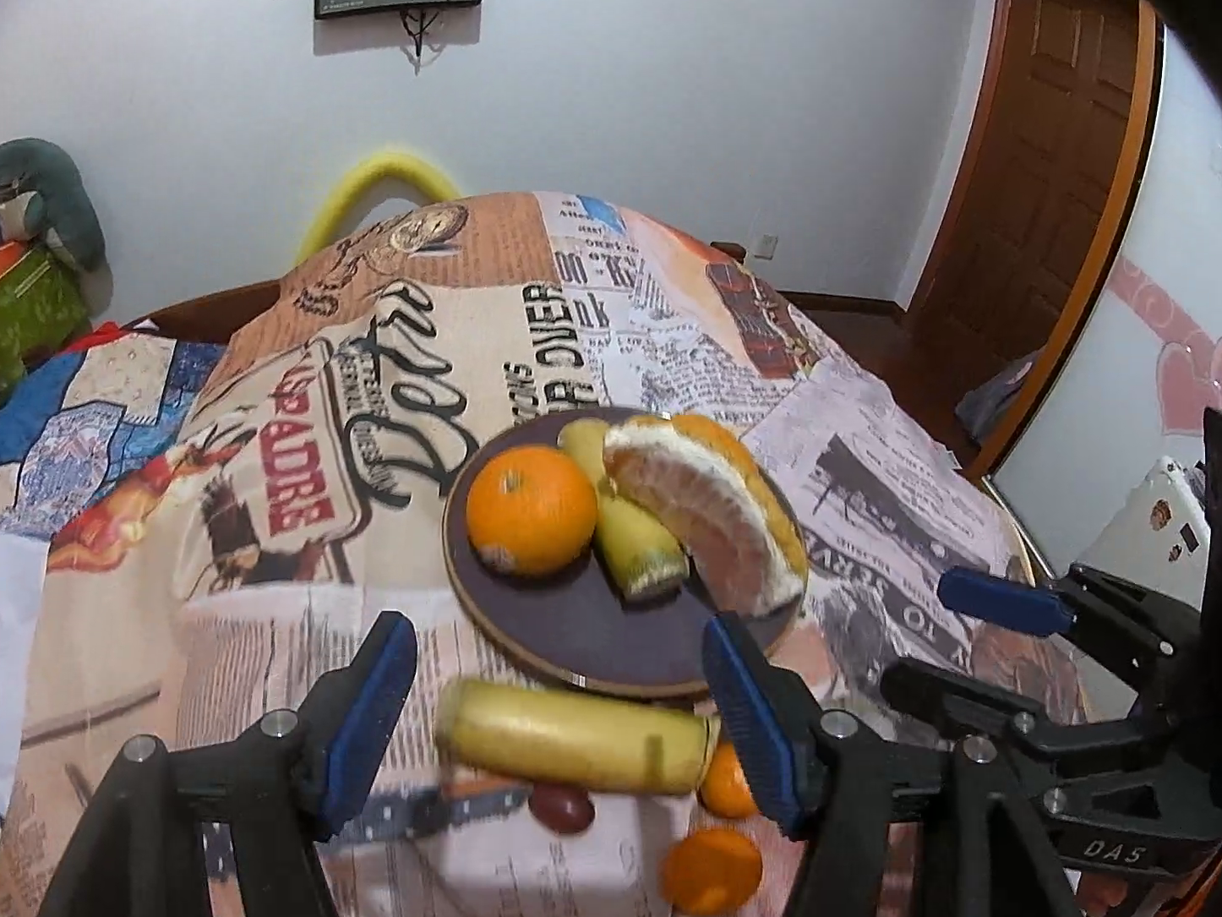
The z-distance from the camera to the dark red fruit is 17 cm.
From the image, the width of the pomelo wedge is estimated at 5 cm.
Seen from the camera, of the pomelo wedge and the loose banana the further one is the pomelo wedge.
